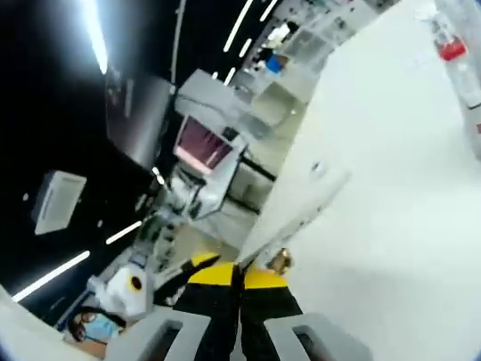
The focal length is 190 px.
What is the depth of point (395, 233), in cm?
16.8
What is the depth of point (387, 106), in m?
0.279
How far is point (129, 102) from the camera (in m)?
0.603
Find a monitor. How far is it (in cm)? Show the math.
Location: (199, 147)
Opposite edges: (179, 133), (219, 161)
Size in pixels = √((219 - 179)² + (161 - 133)²) = 49 px
Real size ≈ 21.3 cm
Depth = focal length × real size / size in pixels = 190 × 21.3 / 49 = 82.6 cm
